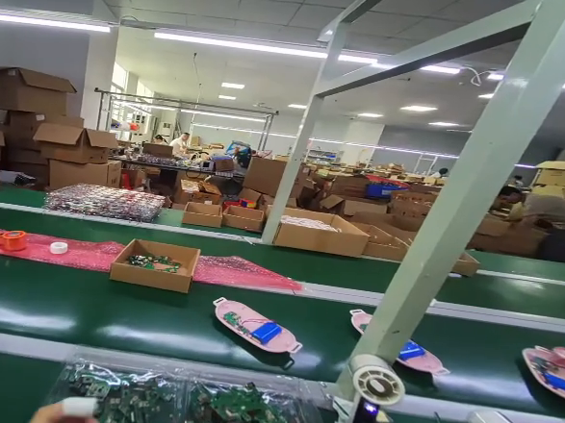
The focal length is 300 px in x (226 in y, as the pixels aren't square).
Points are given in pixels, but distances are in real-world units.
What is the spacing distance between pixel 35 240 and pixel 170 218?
618 millimetres

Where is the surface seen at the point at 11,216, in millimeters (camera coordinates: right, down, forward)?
(-1083, 40, 985)

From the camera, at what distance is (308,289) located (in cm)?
98.1

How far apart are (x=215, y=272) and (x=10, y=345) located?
1.808ft

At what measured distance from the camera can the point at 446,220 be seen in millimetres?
480

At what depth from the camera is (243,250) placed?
1.245 meters

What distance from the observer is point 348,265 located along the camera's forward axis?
1424 millimetres

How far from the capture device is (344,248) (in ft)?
4.431

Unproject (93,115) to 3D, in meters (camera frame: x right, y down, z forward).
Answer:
(-2.347, -1.624, 3.247)

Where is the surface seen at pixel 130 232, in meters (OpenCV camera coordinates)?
(-0.665, 0.136, 1.245)

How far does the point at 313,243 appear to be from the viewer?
130.2cm

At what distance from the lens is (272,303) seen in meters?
1.289

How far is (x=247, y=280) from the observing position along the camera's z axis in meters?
0.931

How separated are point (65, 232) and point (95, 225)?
143mm

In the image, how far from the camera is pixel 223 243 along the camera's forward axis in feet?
4.134
